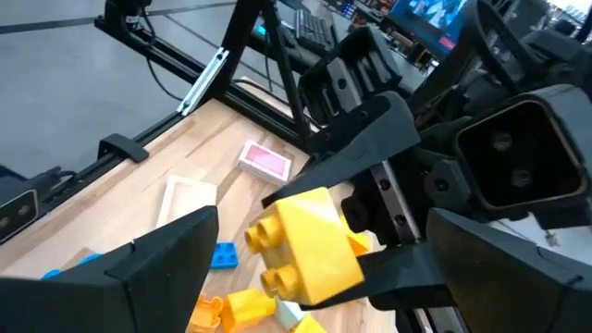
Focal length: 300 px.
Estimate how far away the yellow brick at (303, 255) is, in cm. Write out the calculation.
Physical span ≈ 3.3 cm
Opposite edges: (282, 199), (320, 301)
Apparent span = √((320 - 282)² + (301 - 199)²) = 109 px
Depth = focal length · physical span / apparent span = 300 · 3.3 / 109 = 9.1 cm
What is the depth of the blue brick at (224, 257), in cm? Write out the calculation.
Physical span ≈ 3.3 cm
Opposite edges: (224, 242), (224, 268)
Apparent span = 268 - 242 = 26 px
Depth = focal length · physical span / apparent span = 300 · 3.3 / 26 = 38.1 cm
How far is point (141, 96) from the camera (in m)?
1.94
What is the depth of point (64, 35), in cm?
201.7
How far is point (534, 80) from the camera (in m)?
0.17
